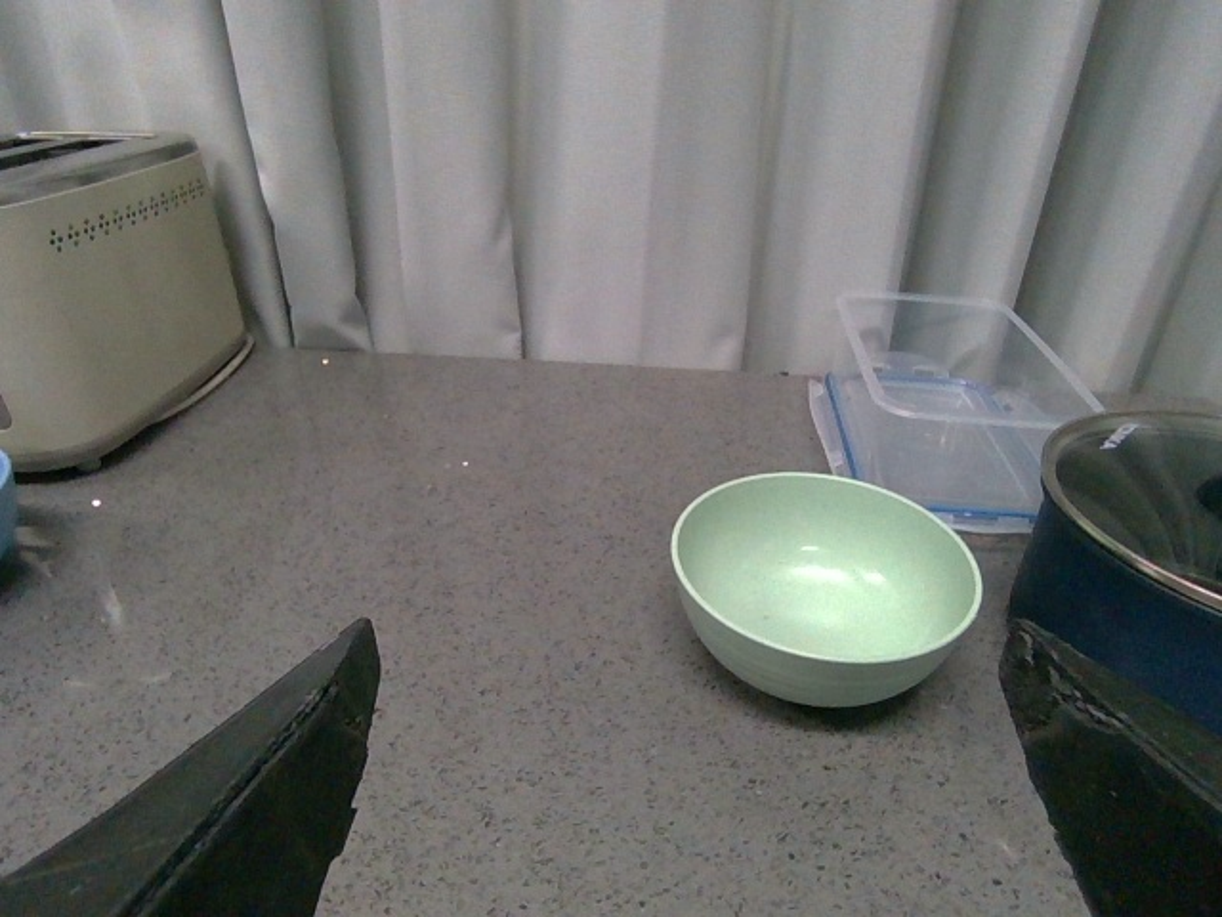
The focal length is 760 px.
Hit the green bowl @ [825, 587] sideways toward the farthest side edge of the frame. Which way is that, right or left? -> left
Does dragging the green bowl @ [825, 587] rightward take it away from the middle of the image? -> yes
If the dark blue lidded pot @ [1137, 554] were slid straight up to the top edge of the photo, would it still be in the right half? -> yes
